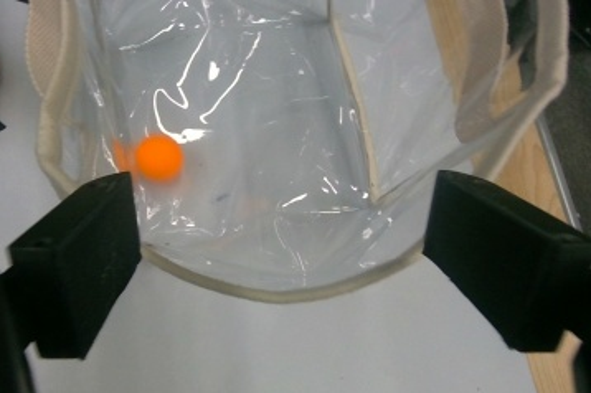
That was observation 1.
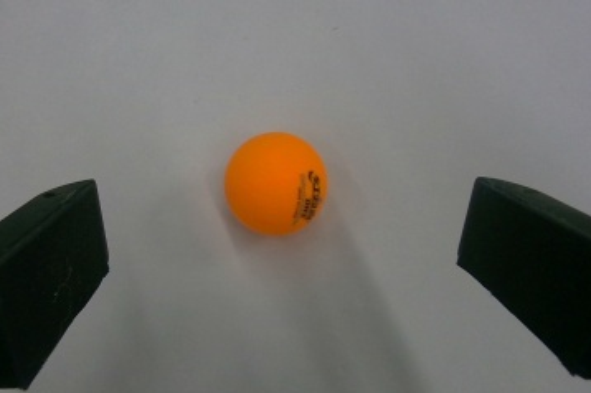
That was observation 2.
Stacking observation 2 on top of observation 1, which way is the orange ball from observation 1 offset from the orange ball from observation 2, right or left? Left.
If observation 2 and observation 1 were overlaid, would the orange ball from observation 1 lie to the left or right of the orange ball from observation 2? Left.
